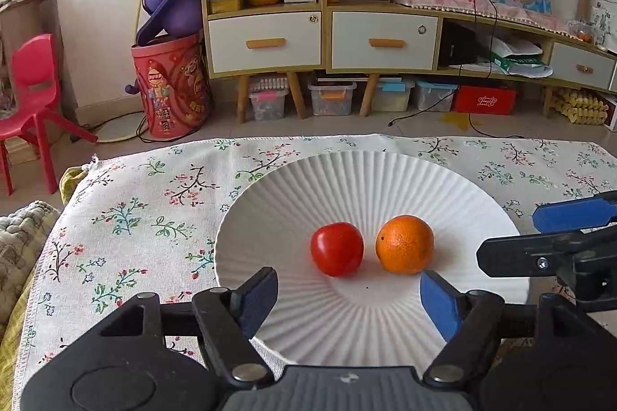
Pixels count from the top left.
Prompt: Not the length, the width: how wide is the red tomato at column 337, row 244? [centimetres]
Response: About 3.6 cm.

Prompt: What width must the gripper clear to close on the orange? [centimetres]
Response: About 4.0 cm.

